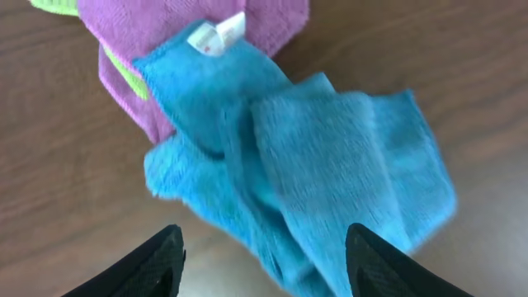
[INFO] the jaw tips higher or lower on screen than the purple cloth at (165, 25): Lower.
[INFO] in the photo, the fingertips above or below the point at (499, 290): Above.
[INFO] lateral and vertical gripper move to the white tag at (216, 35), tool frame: 2.4 centimeters left; 6.6 centimeters up.
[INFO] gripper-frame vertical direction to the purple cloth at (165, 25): Up.
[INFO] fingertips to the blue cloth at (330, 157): 8.0 centimeters.
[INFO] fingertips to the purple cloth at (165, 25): 13.8 centimeters.
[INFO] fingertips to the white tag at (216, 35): 10.7 centimeters.
